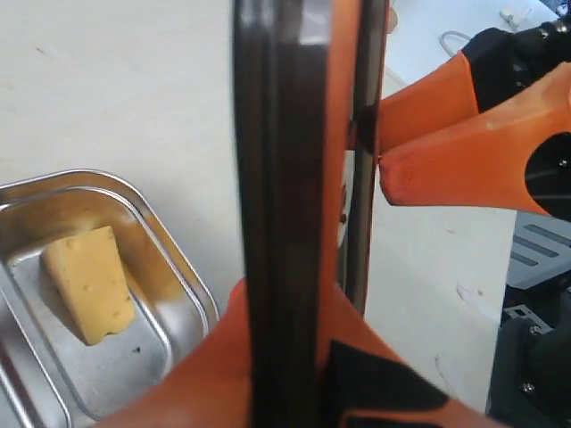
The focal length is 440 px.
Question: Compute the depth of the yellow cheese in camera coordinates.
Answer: 25.7 centimeters

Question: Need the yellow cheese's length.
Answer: 6.2 centimeters

